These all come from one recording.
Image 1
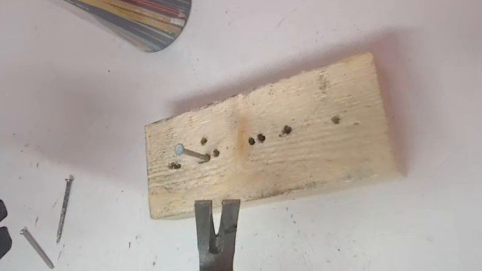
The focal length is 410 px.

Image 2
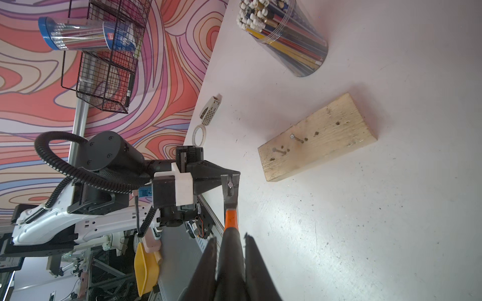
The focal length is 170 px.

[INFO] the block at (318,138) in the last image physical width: 3.4 inches
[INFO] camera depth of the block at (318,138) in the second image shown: 12.0 inches
